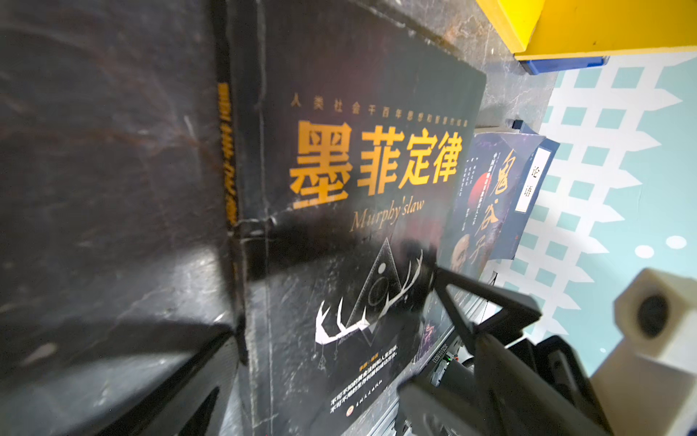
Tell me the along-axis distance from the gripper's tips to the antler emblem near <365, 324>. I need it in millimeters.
39 millimeters.
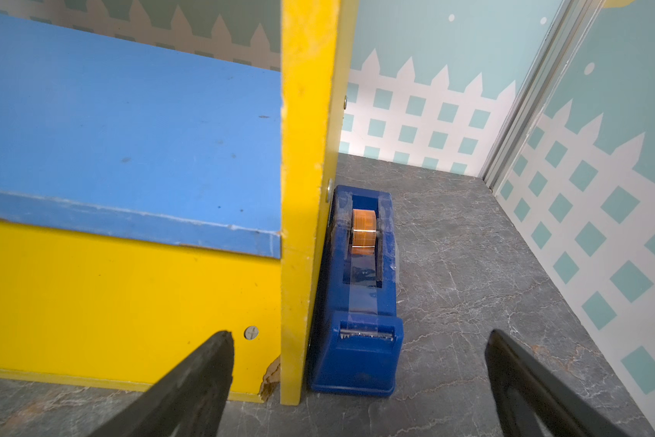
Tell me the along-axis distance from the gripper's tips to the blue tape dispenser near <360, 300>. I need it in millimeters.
70 millimeters.
